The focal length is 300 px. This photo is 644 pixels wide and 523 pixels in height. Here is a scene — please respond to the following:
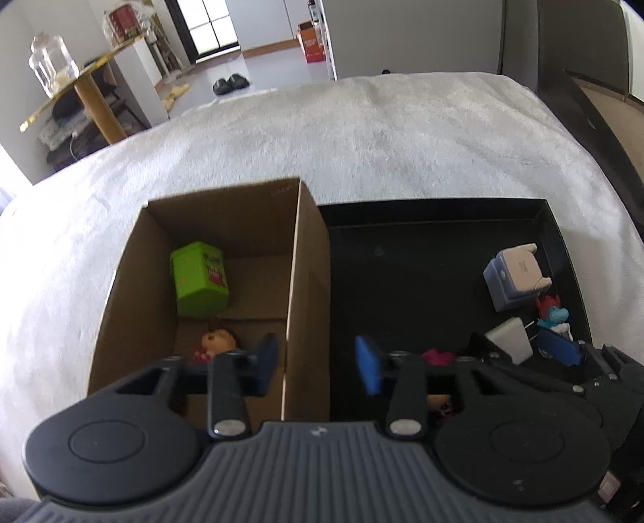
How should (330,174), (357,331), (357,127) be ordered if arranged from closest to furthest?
(357,331), (330,174), (357,127)

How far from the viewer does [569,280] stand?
213 millimetres

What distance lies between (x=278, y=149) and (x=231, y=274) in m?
0.245

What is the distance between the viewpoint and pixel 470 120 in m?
0.398

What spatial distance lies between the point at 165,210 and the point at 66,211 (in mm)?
540

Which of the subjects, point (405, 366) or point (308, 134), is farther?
point (308, 134)

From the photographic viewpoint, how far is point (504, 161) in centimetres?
33.9

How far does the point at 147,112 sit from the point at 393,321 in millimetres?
1867

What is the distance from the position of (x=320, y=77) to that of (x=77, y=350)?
74.41 inches

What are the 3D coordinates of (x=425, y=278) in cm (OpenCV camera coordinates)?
(10.1, 0.9, 26.8)

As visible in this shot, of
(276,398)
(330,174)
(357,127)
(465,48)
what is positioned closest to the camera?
(276,398)

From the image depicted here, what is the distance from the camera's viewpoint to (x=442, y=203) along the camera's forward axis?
274mm

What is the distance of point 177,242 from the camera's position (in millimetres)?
281

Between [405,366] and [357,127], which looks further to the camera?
[357,127]

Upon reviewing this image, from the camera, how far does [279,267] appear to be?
0.290 meters

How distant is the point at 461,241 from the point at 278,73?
2034 millimetres

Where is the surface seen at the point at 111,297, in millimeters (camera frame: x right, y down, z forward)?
(-164, 23, 196)

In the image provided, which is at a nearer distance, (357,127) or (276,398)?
(276,398)

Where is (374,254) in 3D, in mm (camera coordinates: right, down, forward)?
(55, -14, 290)

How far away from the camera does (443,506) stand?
36 millimetres

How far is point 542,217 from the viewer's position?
0.838ft

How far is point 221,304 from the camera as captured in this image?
0.854 feet

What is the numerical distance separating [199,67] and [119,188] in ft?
8.886
